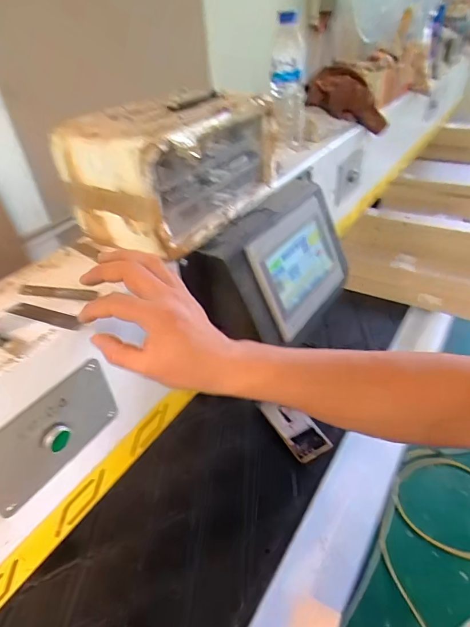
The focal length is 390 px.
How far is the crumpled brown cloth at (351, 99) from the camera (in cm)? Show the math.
Edges: (306, 86), (387, 124)
True span ≈ 21.1 cm
Apparent span = √((387 - 306)² + (124 - 86)²) = 89 px
Distance = focal length · true span / apparent span = 390 · 21.1 / 89 = 92.5 cm
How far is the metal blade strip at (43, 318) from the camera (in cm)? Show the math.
Edges: (10, 307), (81, 325)
True span ≈ 7.4 cm
Apparent span = √((81 - 10)² + (325 - 307)²) = 73 px
Distance = focal length · true span / apparent span = 390 · 7.4 / 73 = 39.5 cm
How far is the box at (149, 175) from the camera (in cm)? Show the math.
Edges: (48, 141), (276, 141)
True span ≈ 30.4 cm
Apparent span = 276 - 48 = 228 px
Distance = focal length · true span / apparent span = 390 · 30.4 / 228 = 52.0 cm
